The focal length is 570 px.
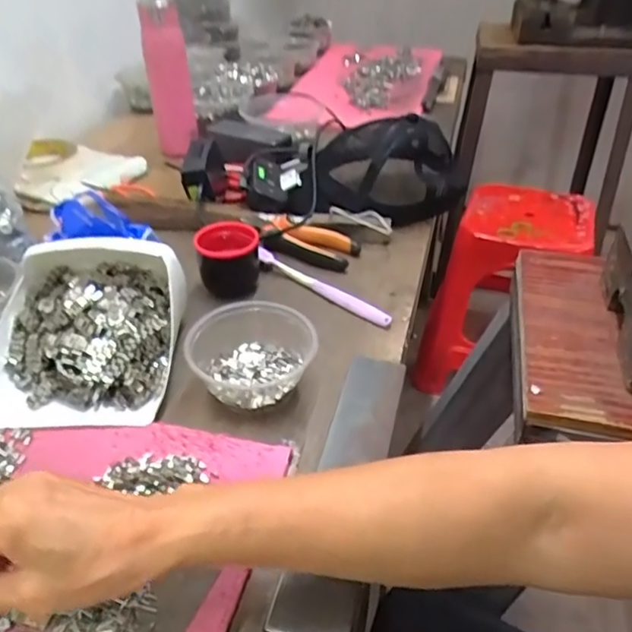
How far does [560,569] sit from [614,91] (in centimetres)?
160.6

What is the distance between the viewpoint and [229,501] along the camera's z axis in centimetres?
30.8

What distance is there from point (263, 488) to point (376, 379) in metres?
0.194

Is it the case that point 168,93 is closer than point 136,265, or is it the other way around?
point 136,265

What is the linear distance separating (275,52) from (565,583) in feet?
4.112

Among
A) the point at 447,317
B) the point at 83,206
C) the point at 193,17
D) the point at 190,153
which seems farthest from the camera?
the point at 447,317

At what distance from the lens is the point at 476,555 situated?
312 millimetres

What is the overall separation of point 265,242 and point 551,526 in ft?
1.452

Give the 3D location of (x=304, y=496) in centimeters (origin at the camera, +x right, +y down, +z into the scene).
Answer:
(-0.6, 10.0, 31.3)

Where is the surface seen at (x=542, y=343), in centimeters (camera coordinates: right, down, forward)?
(23.9, 2.9, 59.6)

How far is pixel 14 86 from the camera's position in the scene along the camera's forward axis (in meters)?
0.965

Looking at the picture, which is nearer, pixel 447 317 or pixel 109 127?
pixel 109 127

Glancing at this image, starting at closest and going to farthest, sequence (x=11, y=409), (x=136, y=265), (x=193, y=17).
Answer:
(x=11, y=409) → (x=136, y=265) → (x=193, y=17)

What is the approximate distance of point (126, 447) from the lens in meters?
0.434

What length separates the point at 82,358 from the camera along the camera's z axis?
1.551 feet

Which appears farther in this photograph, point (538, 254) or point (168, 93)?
point (168, 93)

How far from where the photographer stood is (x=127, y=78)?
3.380 feet

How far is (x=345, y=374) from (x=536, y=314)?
10.44 inches

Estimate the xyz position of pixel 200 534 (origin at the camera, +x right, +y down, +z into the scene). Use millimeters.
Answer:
(-60, 114, 295)

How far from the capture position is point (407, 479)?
1.042ft

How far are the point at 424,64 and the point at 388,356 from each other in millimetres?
1085

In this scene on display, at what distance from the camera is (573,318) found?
635 mm

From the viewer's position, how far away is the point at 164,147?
2.962 ft
